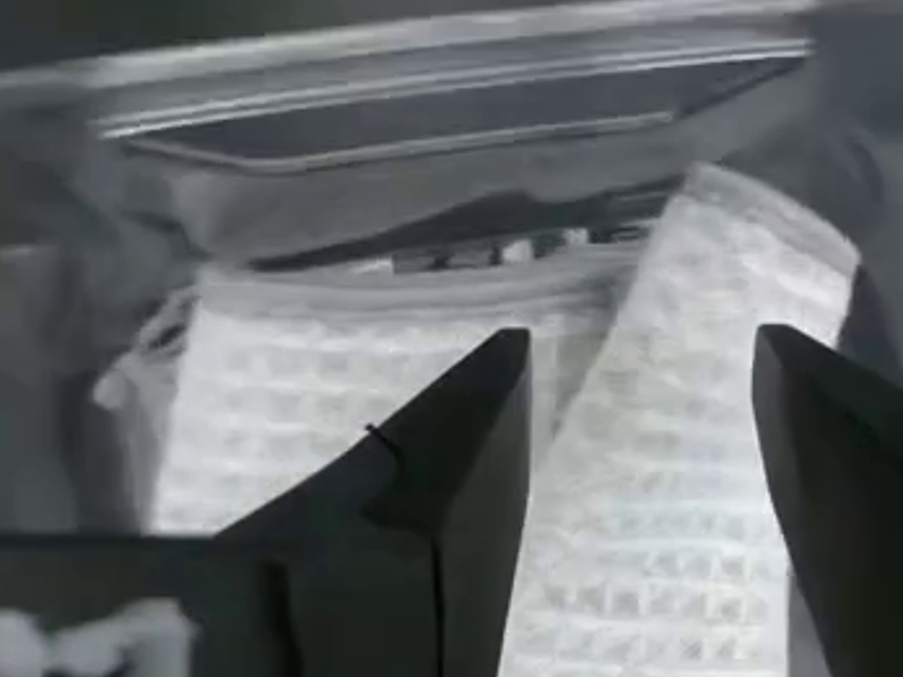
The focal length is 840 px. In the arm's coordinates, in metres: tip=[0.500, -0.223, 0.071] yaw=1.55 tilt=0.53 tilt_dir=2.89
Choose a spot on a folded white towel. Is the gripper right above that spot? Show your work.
Folded white towel: at (691, 392)
Spot straight below the gripper: (602, 356)
Error right in the picture ≈ 0.015 m
Error up in the picture ≈ -0.006 m
Picture right, in the arm's axes = (cos(yaw), sin(yaw)) = (cos(1.55), sin(1.55)) = (0.021, 1.000)
Picture up, in the arm's axes = (-sin(yaw), cos(yaw)) = (-1.000, 0.021)
Move = error right × picture right + error up × picture up = 0.015 × (0.021, 1.000) + (-0.006) × (-1.000, 0.021) = (0.006, 0.015) m
New position = tip + move = (0.500, -0.223) + (0.006, 0.015) = (0.506, -0.208) m
Length of the move = √(0.006² + 0.015²) = 0.016 m
Lined up (within 0.02 m)? 0.016 < 0.02, so yes
